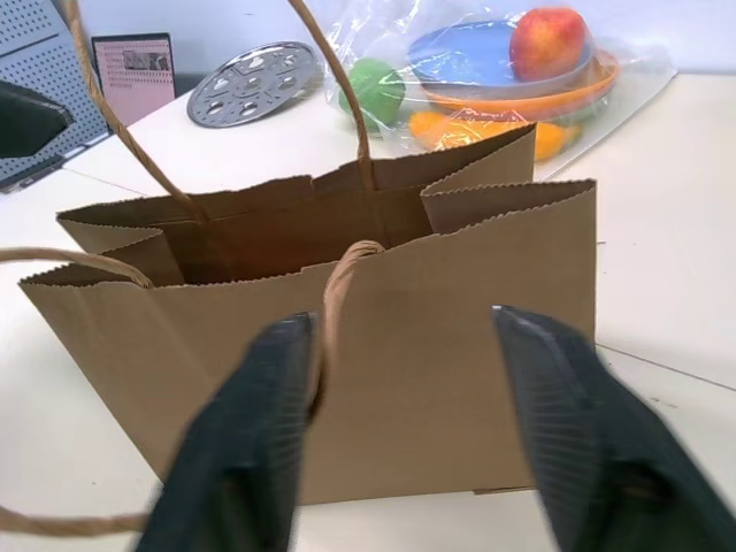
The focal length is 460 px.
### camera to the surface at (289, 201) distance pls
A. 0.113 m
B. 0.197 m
B. 0.197 m

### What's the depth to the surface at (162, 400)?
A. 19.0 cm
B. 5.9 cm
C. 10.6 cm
A. 19.0 cm

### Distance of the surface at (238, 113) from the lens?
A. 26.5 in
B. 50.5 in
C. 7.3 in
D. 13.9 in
A. 26.5 in

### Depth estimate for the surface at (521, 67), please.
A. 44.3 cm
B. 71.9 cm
A. 44.3 cm

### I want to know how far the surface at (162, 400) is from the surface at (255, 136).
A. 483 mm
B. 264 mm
A. 483 mm

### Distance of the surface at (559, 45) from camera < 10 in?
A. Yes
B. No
B. No

